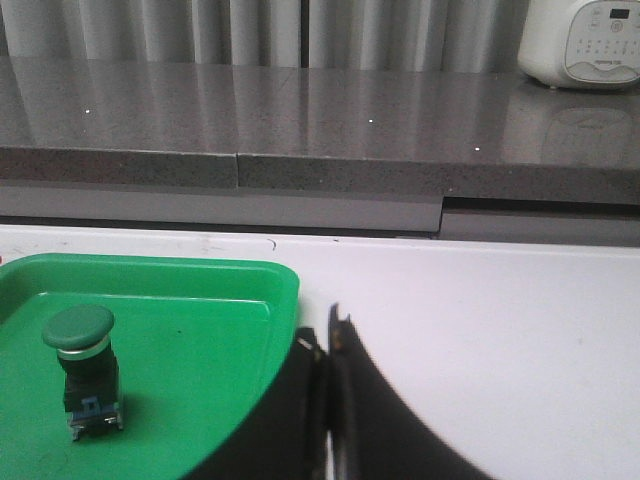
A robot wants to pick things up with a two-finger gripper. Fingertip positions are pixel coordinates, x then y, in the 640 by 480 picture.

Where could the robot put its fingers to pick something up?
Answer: [[30, 380], [139, 347]]

